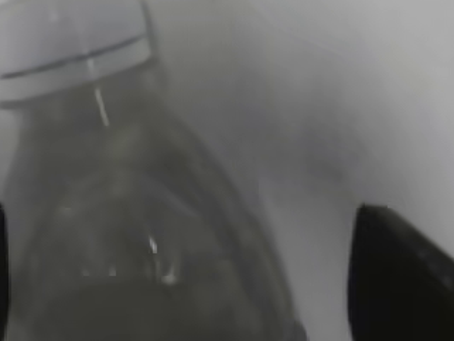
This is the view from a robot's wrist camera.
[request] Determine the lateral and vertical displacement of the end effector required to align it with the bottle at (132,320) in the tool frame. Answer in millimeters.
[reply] 9 mm to the left, 34 mm down
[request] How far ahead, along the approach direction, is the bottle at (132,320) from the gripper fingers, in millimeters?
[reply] 28 mm
